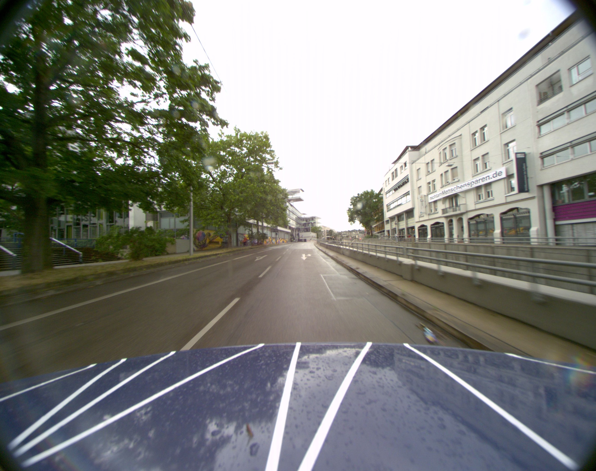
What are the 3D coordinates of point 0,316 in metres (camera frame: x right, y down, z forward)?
(-7.12, 1.87, 4.99)

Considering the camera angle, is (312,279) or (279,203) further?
(279,203)

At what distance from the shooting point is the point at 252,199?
2029 cm

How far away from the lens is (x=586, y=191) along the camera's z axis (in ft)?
64.1

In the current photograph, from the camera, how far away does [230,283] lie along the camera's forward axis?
800cm

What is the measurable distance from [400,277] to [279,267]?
6617 millimetres

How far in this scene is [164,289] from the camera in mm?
7356

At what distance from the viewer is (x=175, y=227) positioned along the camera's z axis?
28.6 meters

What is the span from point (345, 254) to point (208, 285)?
1005 cm

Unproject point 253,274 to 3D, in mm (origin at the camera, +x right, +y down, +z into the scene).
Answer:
(-2119, 1718, 9739)

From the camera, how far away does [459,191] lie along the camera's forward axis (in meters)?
28.6

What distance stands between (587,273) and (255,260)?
16700 millimetres

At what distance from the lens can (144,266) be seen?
1099cm

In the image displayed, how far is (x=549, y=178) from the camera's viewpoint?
61.7 feet

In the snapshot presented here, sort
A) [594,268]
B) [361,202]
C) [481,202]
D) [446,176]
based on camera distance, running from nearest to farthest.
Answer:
[594,268] → [481,202] → [446,176] → [361,202]

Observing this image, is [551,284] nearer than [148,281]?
No

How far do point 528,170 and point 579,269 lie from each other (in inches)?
719

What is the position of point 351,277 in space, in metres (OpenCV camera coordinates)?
(2.17, 1.64, 8.64)

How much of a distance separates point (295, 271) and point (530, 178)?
2591cm

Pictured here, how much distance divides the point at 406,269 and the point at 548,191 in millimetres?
24321

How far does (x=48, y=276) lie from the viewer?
8.00m

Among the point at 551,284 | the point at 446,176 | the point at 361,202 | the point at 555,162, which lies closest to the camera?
the point at 551,284

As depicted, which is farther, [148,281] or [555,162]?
[555,162]
